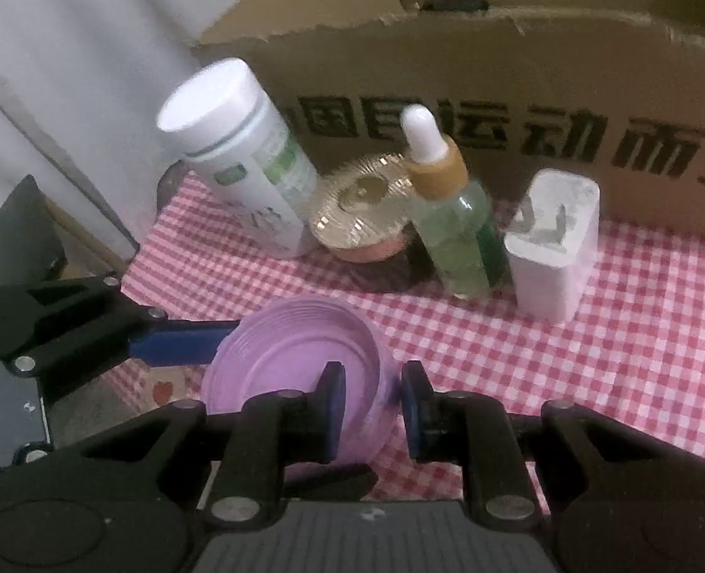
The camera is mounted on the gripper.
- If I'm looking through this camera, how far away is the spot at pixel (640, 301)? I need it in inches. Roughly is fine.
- 7 in
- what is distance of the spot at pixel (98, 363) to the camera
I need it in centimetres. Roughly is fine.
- 15 cm
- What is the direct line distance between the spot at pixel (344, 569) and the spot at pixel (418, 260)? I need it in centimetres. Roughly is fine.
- 18 cm
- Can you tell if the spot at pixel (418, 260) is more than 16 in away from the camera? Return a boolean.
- false
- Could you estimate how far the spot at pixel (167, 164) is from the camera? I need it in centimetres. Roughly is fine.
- 125 cm
